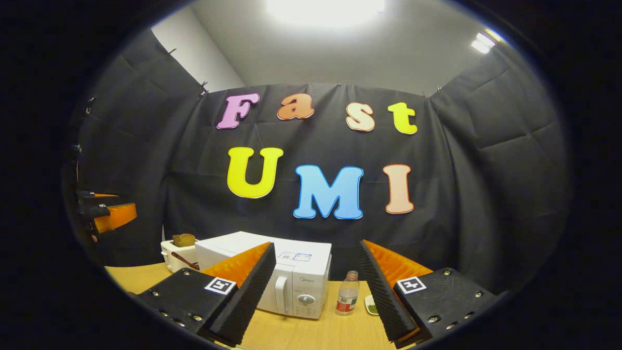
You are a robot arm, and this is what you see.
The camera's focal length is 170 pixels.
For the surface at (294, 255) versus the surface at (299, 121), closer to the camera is the surface at (294, 255).
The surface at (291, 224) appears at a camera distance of 84.9 cm.
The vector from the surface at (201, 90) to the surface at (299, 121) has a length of 125.9 cm.
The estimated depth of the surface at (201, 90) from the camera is 126.0 cm.
